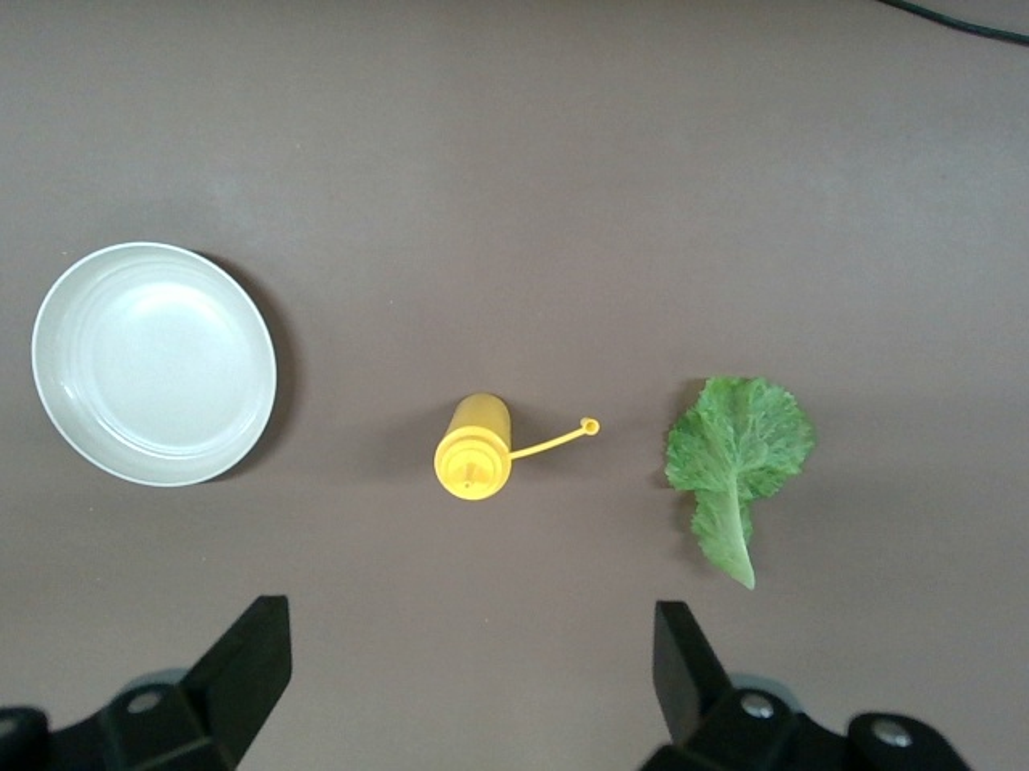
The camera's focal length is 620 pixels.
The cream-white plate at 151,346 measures 19.4 cm across.
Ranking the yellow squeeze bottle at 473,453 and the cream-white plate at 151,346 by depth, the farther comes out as the cream-white plate.
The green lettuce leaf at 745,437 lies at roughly 50.4 cm from the camera.
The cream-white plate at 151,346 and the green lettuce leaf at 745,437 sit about 49.5 cm from each other.
